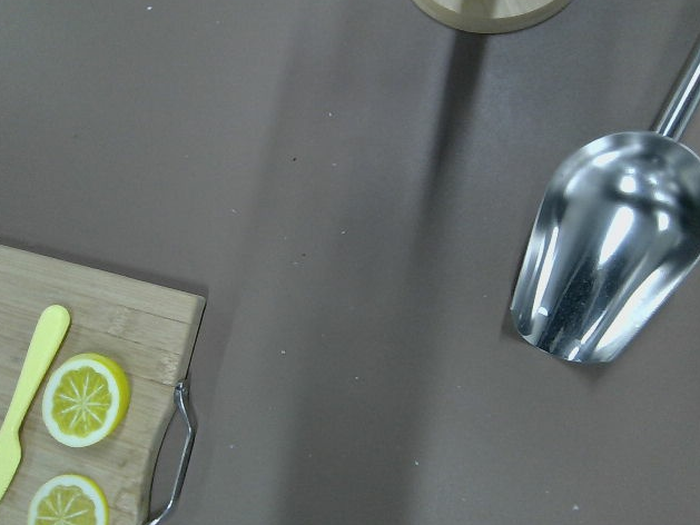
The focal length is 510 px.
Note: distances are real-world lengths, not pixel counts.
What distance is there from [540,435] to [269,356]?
192 millimetres

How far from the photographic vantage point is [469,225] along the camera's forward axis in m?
0.365

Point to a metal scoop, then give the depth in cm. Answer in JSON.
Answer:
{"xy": [610, 250], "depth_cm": 32.5}

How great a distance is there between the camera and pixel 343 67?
394 millimetres

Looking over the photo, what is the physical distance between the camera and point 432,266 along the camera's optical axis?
0.365 metres

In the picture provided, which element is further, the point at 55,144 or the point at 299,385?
the point at 55,144

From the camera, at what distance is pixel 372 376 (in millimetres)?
361

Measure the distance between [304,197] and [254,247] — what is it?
5.3cm

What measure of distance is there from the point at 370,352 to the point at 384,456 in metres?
0.071

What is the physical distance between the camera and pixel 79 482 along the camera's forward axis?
0.355 meters

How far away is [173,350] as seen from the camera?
36.5cm

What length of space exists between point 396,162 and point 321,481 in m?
0.232

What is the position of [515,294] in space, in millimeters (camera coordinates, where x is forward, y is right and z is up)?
(335, 108, -21)

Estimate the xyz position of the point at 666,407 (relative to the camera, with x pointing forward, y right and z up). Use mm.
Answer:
(333, 205, -94)

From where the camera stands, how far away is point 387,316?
14.37 inches

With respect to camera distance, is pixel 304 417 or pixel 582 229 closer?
pixel 582 229

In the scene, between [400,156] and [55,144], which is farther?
[55,144]

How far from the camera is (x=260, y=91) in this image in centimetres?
40.1
